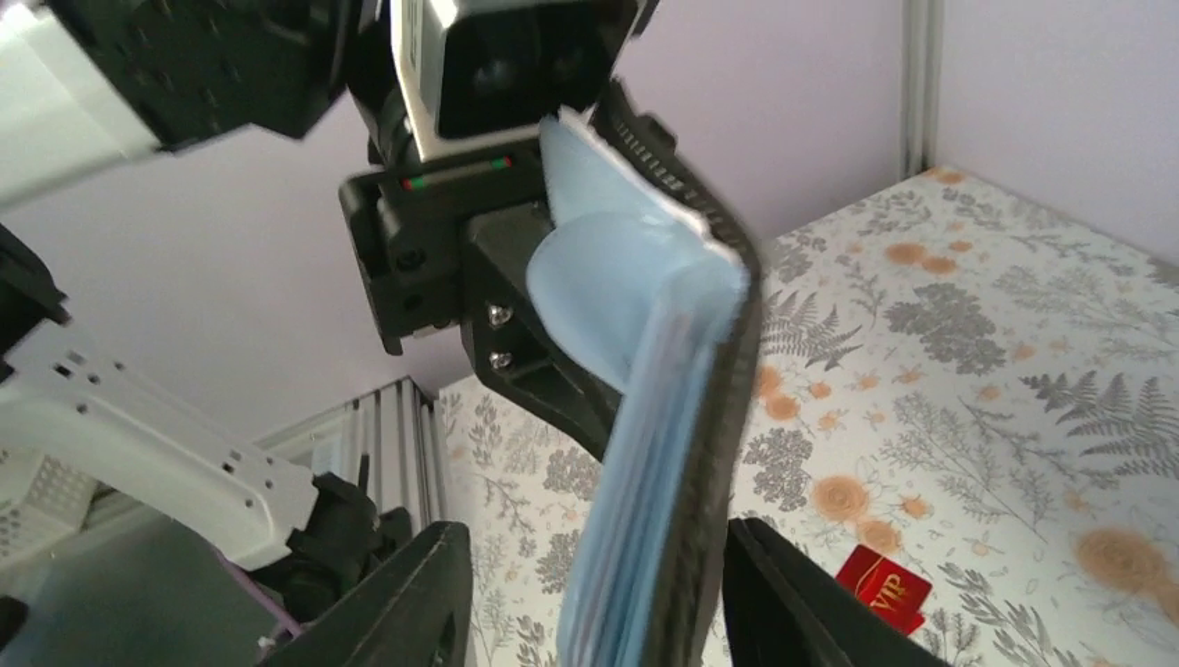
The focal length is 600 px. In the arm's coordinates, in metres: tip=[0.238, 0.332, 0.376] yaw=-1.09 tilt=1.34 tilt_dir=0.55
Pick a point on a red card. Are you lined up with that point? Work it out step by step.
Red card: at (890, 589)
Where the gripper would land if lowered straight down: below the picture
Error right in the picture ≈ 0.106 m
Error up in the picture ≈ 0.161 m
Picture right, in the arm's axes = (cos(yaw), sin(yaw)) = (cos(-1.09), sin(-1.09)) = (0.462, -0.887)
Picture up, in the arm's axes = (-sin(yaw), cos(yaw)) = (0.887, 0.462)
Move = error right * picture right + error up * picture up = 0.106 * (0.462, -0.887) + 0.161 * (0.887, 0.462) = (0.192, -0.020) m
New position = tip + move = (0.238, 0.332) + (0.192, -0.020) = (0.430, 0.312) m
Length of the move = sqrt(0.192^2 + (-0.020)^2) = 0.193 m
Lined up (within 0.02 m)? 0.193 >= 0.02, so no
